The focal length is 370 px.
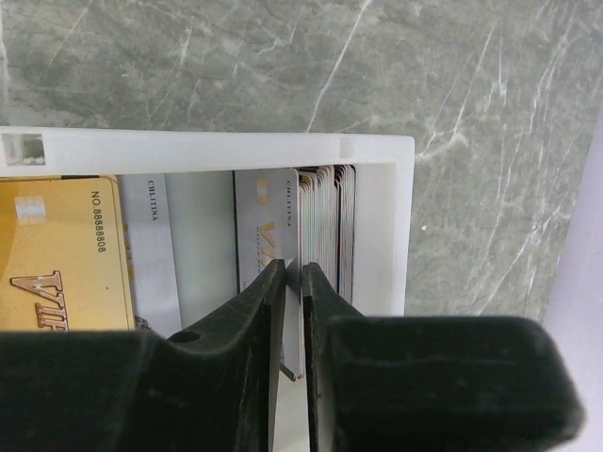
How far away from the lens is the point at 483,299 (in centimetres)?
35.2

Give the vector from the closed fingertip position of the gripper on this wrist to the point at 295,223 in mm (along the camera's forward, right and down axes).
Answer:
(2, -2, -17)

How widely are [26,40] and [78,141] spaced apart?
0.252 feet

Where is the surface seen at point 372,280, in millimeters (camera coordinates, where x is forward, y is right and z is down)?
(162, 28, 25)

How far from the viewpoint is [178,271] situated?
180mm

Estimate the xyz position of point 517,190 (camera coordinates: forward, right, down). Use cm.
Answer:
(35.3, 20.1, -3.1)

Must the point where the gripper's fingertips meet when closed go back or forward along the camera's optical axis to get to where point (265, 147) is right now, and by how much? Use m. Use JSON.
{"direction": "back", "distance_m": 0.029}

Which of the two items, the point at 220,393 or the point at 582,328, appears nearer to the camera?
the point at 220,393

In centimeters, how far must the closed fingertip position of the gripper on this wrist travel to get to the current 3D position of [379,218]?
3.8

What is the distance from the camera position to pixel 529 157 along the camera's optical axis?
1.161 feet

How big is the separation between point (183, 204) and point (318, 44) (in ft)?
0.37

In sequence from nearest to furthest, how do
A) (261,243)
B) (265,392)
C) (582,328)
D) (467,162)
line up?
(265,392) → (261,243) → (467,162) → (582,328)

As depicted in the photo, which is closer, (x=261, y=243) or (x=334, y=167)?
(x=334, y=167)

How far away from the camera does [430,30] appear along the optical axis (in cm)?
25.0

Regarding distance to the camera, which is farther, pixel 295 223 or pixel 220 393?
pixel 295 223

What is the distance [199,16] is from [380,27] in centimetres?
11.3

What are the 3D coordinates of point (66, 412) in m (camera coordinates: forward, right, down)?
(0.030, -0.020, 0.015)

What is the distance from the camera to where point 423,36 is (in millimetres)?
247

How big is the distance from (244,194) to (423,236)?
0.16m

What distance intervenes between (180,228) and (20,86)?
81 mm

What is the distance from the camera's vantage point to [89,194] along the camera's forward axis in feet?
0.48

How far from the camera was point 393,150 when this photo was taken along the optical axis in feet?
0.48

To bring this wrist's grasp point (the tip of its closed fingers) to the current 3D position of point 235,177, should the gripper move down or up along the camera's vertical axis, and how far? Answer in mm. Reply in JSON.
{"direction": "up", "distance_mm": 39}

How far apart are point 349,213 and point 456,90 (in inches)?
6.89

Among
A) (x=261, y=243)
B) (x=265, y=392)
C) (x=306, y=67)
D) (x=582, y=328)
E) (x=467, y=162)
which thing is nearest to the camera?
(x=265, y=392)

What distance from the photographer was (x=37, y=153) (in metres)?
0.09

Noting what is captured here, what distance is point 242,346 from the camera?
0.217ft
